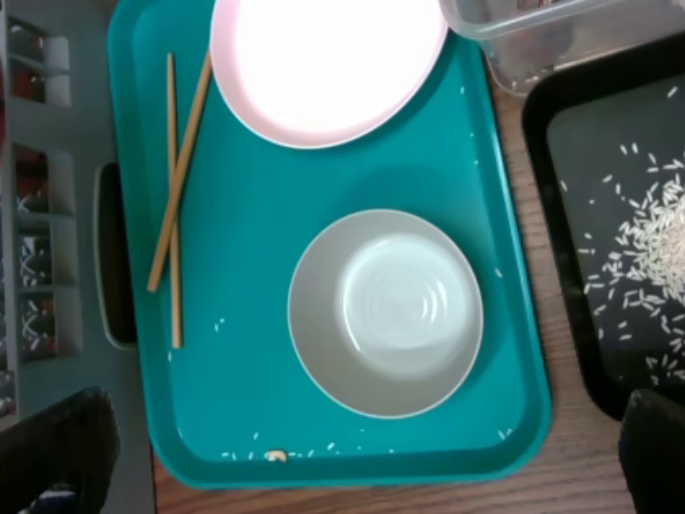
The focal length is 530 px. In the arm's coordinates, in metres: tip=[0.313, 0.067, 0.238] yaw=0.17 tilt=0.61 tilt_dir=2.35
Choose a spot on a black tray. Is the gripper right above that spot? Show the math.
Black tray: pixel (601, 106)
Spot straight below the gripper: (516, 306)
Error right in the image: about 0.048 m
Error up in the image: about 0.116 m
Image right, in the arm's axes = (cos(yaw), sin(yaw)) = (cos(0.17), sin(0.17)) = (0.986, 0.169)
Image up, in the arm's axes = (-sin(yaw), cos(yaw)) = (-0.169, 0.986)
Move = error right * image right + error up * image up = 0.048 * (0.986, 0.169) + 0.116 * (-0.169, 0.986) = (0.028, 0.122) m
Goal = tip + move = (0.313, 0.067) + (0.028, 0.122) = (0.341, 0.189) m
Length of the move = sqrt(0.028^2 + 0.122^2) = 0.125 m
Lined up (within 0.02 m)? 0.125 >= 0.02, so no
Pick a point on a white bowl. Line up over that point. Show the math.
White bowl: pixel (383, 298)
Spot straight below the gripper: (516, 306)
Error right in the image: about -0.085 m
Error up in the image: about 0.001 m
Image right, in the arm's axes = (cos(yaw), sin(yaw)) = (cos(0.17), sin(0.17)) = (0.986, 0.169)
Image up, in the arm's axes = (-sin(yaw), cos(yaw)) = (-0.169, 0.986)
Move = error right * image right + error up * image up = -0.085 * (0.986, 0.169) + 0.001 * (-0.169, 0.986) = (-0.084, -0.013) m
Goal = tip + move = (0.313, 0.067) + (-0.084, -0.013) = (0.229, 0.054) m
Length of the move = sqrt((-0.084)^2 + (-0.013)^2) = 0.085 m
Lined up before moving (within 0.02 m)? 0.085 >= 0.02, so no
